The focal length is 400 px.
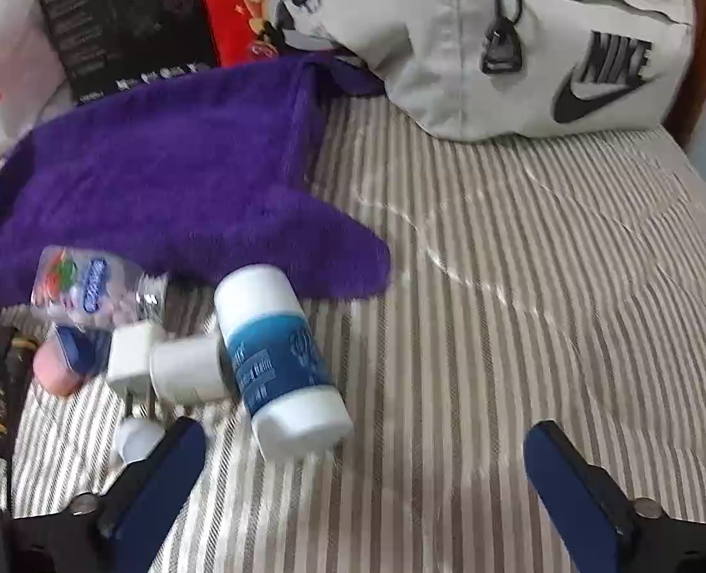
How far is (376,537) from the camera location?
12.8 cm

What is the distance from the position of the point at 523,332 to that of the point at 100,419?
214 mm

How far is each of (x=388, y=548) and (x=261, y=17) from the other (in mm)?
402

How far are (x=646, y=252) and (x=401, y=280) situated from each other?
16.5 cm

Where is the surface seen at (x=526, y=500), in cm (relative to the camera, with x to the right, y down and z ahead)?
(7.0, 8.5, 13.1)

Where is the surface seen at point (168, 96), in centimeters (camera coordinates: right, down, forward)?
(-16.9, -17.6, 30.4)

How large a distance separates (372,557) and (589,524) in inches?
3.57

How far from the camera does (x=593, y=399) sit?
153mm

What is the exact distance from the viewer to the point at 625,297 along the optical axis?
183 mm

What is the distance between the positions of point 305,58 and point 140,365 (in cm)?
25.5

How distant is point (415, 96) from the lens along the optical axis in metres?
0.252

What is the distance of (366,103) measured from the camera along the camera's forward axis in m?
0.305

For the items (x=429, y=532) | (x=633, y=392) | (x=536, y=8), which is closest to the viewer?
(x=429, y=532)

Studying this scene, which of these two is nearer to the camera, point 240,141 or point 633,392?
point 633,392

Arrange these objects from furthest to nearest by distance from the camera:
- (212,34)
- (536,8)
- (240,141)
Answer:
(212,34)
(240,141)
(536,8)

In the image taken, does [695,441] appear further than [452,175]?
No

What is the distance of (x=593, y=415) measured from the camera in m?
0.148

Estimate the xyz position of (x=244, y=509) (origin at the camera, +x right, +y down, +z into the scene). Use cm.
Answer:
(-4.4, 8.9, 13.6)

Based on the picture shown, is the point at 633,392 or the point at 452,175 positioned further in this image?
the point at 452,175

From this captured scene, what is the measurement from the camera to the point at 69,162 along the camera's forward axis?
30.1 centimetres

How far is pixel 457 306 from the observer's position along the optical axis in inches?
7.35

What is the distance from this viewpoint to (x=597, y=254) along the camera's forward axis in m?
0.200

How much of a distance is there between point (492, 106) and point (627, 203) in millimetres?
118
